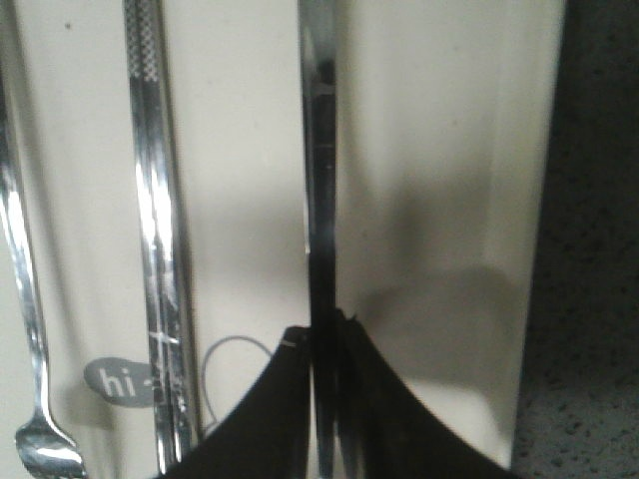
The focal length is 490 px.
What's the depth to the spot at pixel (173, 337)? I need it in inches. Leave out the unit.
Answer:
5.8
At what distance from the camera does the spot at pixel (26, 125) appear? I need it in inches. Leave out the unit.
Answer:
5.5
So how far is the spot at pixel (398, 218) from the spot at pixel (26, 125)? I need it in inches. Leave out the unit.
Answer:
4.2
